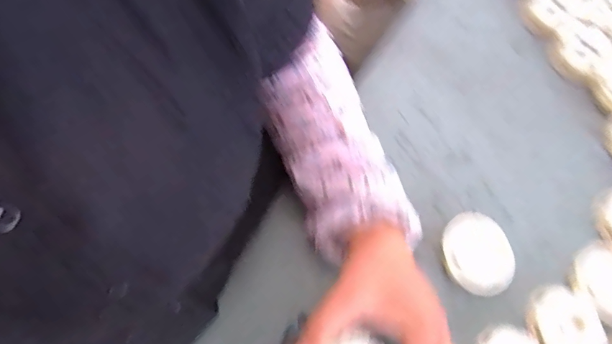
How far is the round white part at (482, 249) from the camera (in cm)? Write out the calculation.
Opposite edges: (478, 212), (478, 296)
True span ≈ 8.1 cm
Span in the image = 296 − 212 = 84 px
Focal length ≈ 410 px
Distance from the camera = focal length × true span ÷ span in the image = 410 × 8.1 ÷ 84 = 39.5 cm
